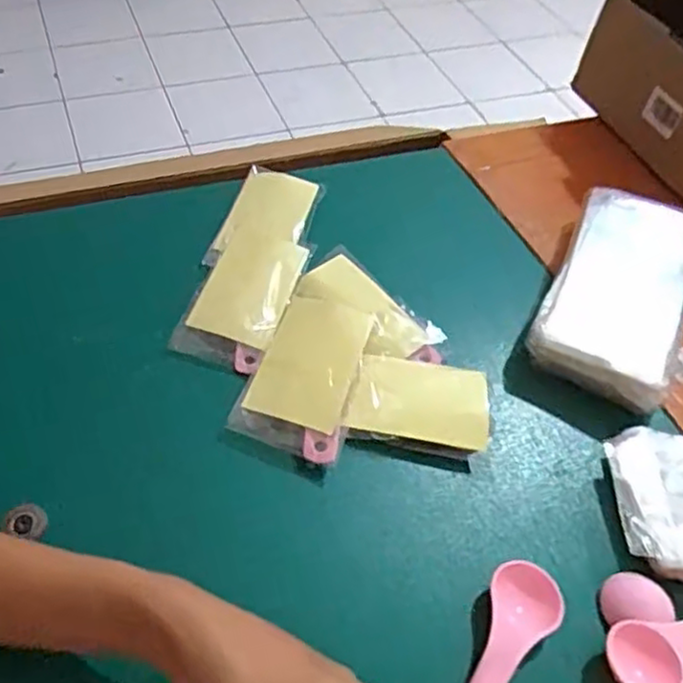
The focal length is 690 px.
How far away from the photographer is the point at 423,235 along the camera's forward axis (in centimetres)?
57.7

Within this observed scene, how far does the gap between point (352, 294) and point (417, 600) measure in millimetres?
196

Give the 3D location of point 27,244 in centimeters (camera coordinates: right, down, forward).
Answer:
(-23.5, -7.3, 48.3)

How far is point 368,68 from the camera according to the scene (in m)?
2.23

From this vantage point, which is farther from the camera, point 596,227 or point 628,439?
point 596,227

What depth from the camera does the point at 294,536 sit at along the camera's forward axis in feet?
1.35

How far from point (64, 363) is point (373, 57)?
2044 mm

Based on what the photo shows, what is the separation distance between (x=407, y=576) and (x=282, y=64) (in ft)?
6.60

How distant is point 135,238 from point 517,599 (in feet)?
1.13

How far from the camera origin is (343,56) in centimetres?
223.3

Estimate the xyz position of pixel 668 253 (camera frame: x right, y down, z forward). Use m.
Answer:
(0.232, -0.065, 0.533)

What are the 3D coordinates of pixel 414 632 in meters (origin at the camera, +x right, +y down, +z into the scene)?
(0.038, 0.159, 0.399)

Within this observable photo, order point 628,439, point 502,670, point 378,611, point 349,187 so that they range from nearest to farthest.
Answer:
point 502,670
point 378,611
point 628,439
point 349,187

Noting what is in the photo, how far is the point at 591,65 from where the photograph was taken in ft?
2.30

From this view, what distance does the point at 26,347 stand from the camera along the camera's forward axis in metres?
0.43

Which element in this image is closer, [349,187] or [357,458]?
[357,458]

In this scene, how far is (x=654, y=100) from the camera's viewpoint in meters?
0.63

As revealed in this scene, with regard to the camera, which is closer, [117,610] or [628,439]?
[117,610]

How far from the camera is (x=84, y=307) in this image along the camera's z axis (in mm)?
453

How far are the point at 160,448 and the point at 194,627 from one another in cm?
15.4

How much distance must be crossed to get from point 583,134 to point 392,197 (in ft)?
0.78

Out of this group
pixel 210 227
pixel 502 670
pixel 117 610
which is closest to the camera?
pixel 117 610

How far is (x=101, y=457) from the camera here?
410 millimetres
